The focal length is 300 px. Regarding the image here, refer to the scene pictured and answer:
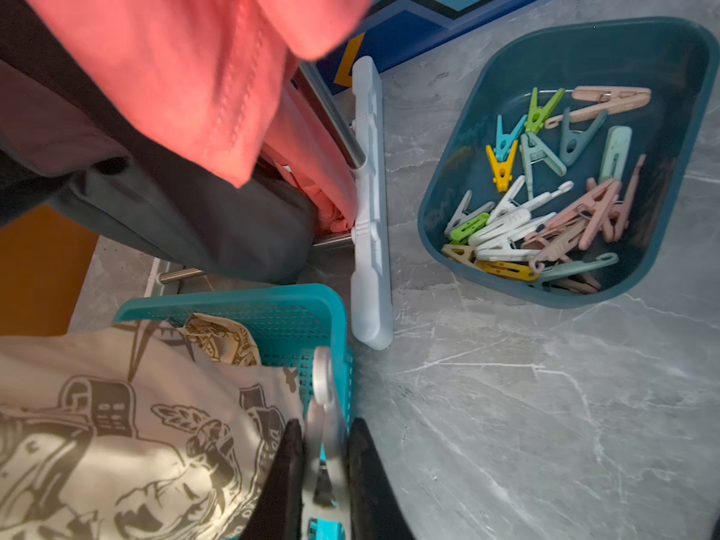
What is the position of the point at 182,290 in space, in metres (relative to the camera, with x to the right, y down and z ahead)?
(-0.316, 0.033, 0.507)

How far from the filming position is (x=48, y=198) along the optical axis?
0.147 metres

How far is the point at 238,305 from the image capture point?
0.316m

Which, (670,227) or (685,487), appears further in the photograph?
(670,227)

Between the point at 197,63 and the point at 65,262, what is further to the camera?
the point at 65,262

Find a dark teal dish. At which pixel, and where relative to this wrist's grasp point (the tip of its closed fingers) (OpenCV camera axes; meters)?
(630, 56), offset (0.252, -0.228, 0.203)

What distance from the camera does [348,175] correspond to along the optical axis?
30.0 cm

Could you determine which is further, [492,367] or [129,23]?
[492,367]

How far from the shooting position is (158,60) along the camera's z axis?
76 mm

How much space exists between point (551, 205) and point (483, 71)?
145 mm

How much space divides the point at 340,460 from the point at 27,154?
182mm

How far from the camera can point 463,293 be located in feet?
1.061

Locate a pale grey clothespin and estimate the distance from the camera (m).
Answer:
(324, 401), 0.088 m

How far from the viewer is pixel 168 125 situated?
0.088 m

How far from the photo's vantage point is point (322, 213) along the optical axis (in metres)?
0.367

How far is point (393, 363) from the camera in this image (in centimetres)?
32.5

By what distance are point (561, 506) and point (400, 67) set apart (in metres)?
0.516

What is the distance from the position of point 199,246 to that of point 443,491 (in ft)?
0.927

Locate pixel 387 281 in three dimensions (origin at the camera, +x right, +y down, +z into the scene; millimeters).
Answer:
(29, 11, 344)
